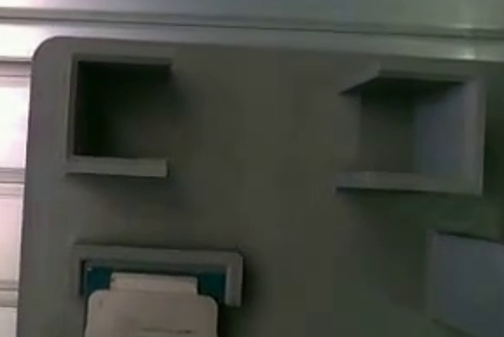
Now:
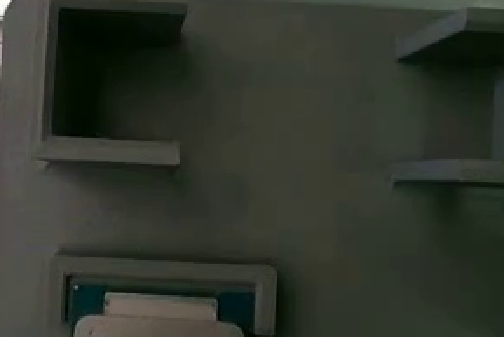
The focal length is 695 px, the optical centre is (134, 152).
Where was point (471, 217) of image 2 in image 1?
[396, 215]
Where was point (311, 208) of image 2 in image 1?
[271, 208]
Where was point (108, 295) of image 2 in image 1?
[114, 275]
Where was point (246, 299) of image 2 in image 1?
[219, 278]
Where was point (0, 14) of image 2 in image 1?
[29, 57]
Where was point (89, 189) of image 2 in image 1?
[98, 193]
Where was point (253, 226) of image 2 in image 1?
[226, 222]
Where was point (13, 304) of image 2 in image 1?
[39, 283]
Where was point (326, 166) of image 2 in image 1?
[283, 175]
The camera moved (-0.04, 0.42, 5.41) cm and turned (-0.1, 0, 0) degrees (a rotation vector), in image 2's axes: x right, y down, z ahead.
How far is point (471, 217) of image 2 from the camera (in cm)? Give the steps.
In image 1: (396, 215)
Lens distortion: small
Without the rotation = (396, 215) rotated by (0.1, 0, 0) degrees = (396, 214)
Disparity in x = 396 - 471 = -75 px
Pixels from centre = 396 - 134 = 262 px
Depth = (focal length × move right - pixels from centre × move ahead) / disparity = (695 × (-0.04) - 262 × 5.41) / (-75) = (-27.8 - 1417.42) / (-75) = -1445.22 / (-75) = 19.3 cm
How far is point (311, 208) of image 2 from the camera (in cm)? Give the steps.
In image 1: (271, 208)
Lens distortion: small
Without the rotation = (271, 208) rotated by (0.1, 0, 0) degrees = (271, 207)
Disparity in x = 271 - 311 = -40 px
Pixels from centre = 271 - 134 = 137 px
Depth = (focal length × move right - pixels from centre × move ahead) / disparity = (695 × (-0.04) - 137 × 5.41) / (-40) = (-27.8 - 741.17) / (-40) = -768.97 / (-40) = 19.2 cm
